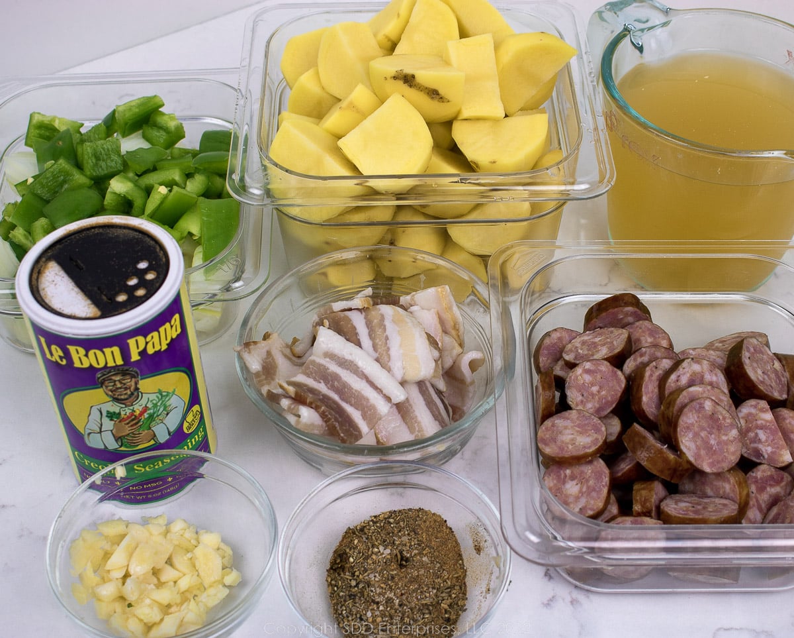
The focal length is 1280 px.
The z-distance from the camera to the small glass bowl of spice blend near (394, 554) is 547 mm.
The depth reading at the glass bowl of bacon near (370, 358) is 574 mm.
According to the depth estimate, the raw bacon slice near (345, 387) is 564 mm from the camera.
